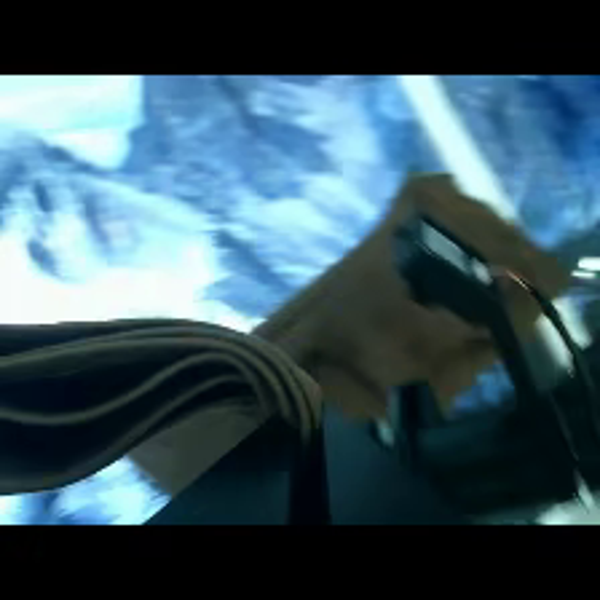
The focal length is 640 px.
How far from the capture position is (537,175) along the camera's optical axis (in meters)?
0.626

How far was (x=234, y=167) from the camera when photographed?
22.16 inches

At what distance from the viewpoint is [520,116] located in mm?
649

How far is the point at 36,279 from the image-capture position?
0.493 meters

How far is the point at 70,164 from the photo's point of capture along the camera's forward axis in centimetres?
53.2

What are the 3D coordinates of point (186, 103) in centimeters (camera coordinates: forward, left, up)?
(57.5, 8.4, 18.6)

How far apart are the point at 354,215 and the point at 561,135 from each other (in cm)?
25.2

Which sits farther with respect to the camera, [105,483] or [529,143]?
[529,143]

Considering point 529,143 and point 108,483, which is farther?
point 529,143

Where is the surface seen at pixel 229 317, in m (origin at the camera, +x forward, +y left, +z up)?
(0.514, 0.041, -0.005)

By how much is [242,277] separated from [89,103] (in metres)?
0.204

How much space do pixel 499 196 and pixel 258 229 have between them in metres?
0.236

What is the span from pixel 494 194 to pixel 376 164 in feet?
0.386

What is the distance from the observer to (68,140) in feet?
1.768

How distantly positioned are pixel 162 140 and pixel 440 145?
0.260 metres

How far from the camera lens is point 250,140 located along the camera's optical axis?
1.888 feet

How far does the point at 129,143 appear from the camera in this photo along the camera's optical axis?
1.804 ft

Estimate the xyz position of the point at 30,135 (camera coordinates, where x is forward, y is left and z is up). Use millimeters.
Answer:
(533, 206, 146)

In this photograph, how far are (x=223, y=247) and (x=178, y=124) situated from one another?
0.405 feet

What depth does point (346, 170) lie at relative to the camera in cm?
58.0
